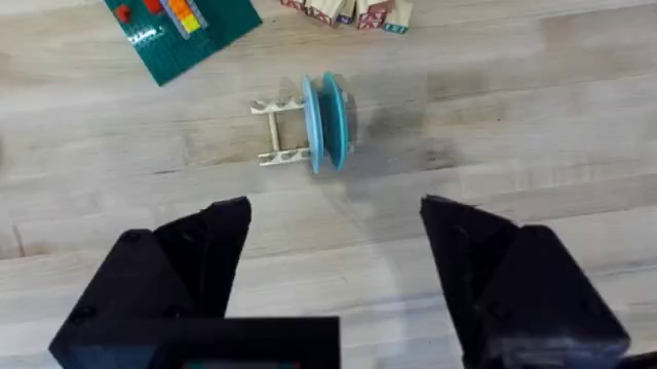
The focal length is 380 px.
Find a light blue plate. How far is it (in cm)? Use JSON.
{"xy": [311, 103], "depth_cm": 39.2}
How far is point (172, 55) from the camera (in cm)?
48.9
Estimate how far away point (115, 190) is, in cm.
50.5
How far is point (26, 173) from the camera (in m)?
0.502
